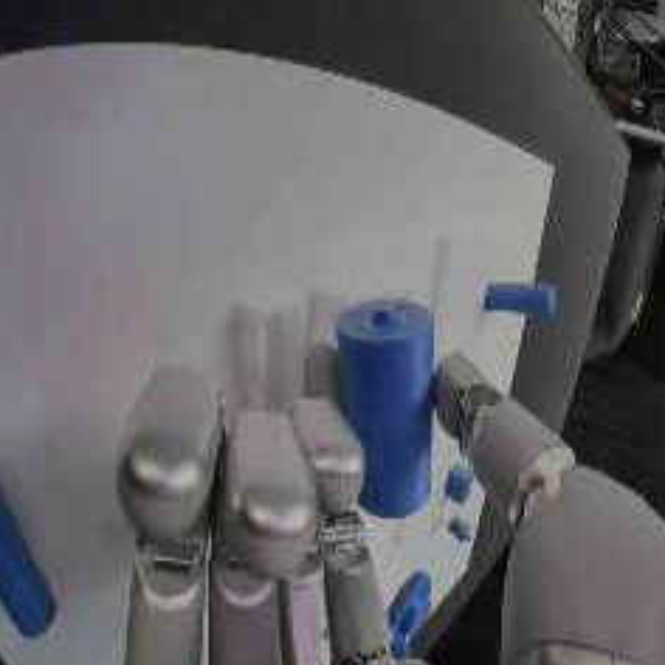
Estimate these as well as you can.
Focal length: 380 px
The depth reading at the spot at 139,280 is 114 mm.
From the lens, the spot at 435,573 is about 348 mm away.
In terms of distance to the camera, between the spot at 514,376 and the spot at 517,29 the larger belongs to the spot at 514,376.
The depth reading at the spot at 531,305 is 222 mm.
